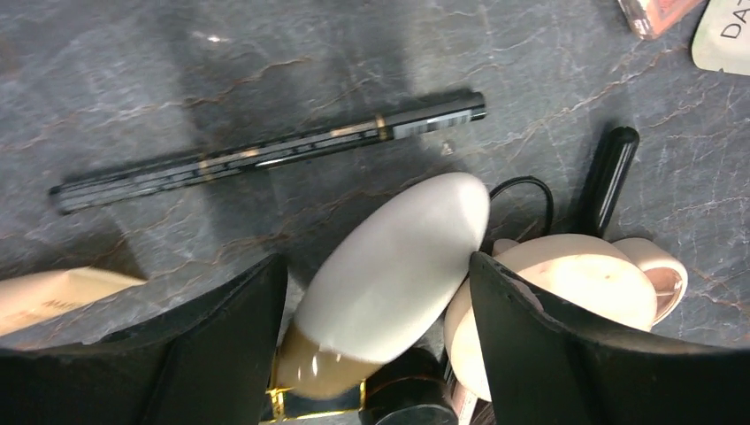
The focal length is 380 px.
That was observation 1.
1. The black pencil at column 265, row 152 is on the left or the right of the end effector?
left
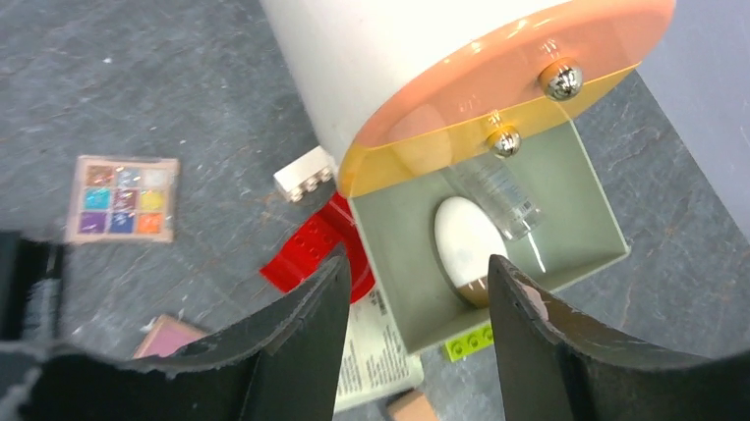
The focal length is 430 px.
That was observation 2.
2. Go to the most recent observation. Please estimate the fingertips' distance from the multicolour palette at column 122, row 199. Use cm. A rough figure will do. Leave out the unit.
30
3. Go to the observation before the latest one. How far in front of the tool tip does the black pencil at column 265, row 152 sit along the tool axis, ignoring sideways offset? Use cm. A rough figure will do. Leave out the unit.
1
